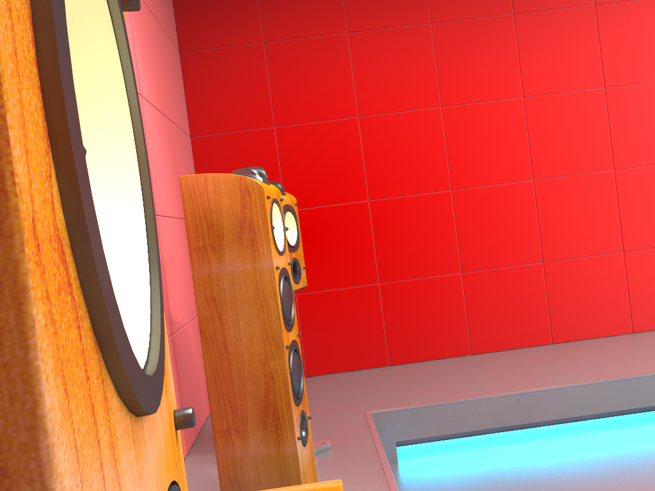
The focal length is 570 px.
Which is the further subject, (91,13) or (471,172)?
(471,172)

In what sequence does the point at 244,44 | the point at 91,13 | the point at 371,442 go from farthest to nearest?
1. the point at 244,44
2. the point at 371,442
3. the point at 91,13

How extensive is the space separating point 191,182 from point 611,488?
1900 mm

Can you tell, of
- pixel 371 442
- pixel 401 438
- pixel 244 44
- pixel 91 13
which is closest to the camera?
pixel 91 13

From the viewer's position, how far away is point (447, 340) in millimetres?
3411

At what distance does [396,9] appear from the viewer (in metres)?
3.37

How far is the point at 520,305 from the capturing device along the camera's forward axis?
342 cm

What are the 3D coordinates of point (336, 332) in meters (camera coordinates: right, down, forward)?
(0.06, 0.52, 3.39)

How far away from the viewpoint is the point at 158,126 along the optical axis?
2.57m

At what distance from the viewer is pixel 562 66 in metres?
3.41

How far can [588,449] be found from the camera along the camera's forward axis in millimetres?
2501

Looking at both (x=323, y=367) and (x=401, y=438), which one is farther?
(x=323, y=367)

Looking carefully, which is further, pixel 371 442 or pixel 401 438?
pixel 401 438

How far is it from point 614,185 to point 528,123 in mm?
646

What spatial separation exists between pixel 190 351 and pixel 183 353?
5.5 inches

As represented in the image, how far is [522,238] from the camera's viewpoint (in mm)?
3416

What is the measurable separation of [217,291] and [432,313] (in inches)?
83.1

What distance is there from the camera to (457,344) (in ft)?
11.2

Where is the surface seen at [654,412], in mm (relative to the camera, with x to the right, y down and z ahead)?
(1628, 831, 2828)

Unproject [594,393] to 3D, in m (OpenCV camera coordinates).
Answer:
(1.24, 0.69, 2.63)

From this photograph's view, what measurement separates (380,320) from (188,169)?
1420 mm

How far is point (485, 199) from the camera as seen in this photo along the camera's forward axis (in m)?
3.41

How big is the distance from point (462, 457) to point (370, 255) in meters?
1.26
